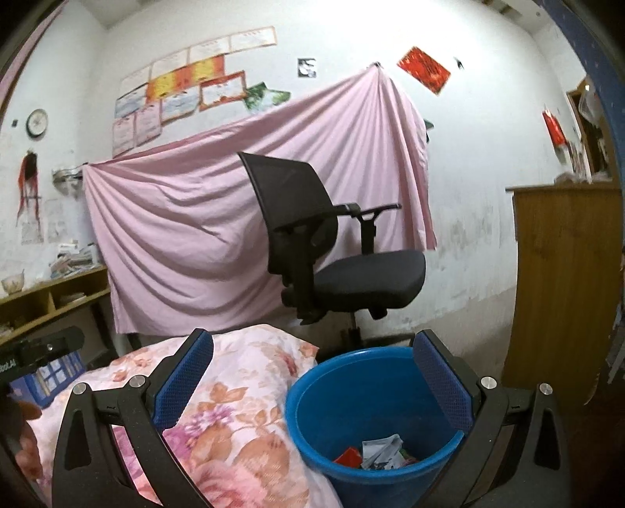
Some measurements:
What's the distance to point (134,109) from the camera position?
98.3 cm or so.
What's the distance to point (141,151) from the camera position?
103.4 cm or so.
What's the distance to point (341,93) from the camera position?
104.8 cm or so.
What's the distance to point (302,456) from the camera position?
19.3 cm or so.
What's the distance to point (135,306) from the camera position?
103.6 cm or so.
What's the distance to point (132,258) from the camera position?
102.8 cm or so.
